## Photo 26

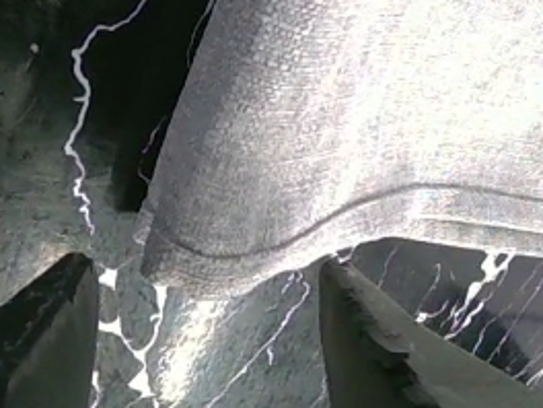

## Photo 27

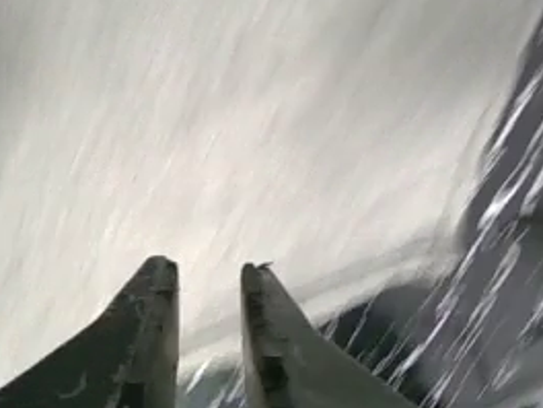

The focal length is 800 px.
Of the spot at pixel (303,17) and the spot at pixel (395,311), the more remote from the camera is the spot at pixel (395,311).
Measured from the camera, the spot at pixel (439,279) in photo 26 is twenty-nine centimetres away.
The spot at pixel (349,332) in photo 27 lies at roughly thirty-eight centimetres from the camera.
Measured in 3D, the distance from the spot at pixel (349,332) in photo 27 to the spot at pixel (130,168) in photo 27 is nineteen centimetres.
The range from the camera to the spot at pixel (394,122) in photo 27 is twenty-nine centimetres.
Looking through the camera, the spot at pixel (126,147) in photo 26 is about sixteen centimetres away.
